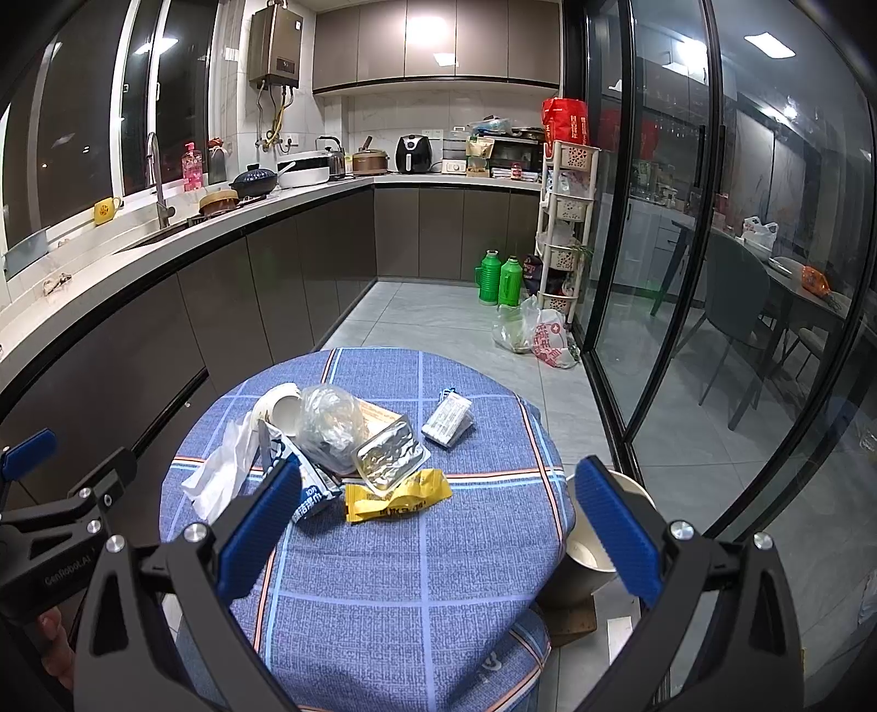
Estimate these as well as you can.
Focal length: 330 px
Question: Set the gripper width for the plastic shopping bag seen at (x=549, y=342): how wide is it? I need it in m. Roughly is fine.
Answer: roughly 0.18 m

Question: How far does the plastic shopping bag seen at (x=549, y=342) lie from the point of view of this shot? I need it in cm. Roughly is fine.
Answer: roughly 163 cm

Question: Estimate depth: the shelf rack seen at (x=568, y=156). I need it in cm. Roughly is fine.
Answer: roughly 139 cm

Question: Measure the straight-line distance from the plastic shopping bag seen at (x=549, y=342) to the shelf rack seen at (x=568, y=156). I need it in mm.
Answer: roughly 989 mm

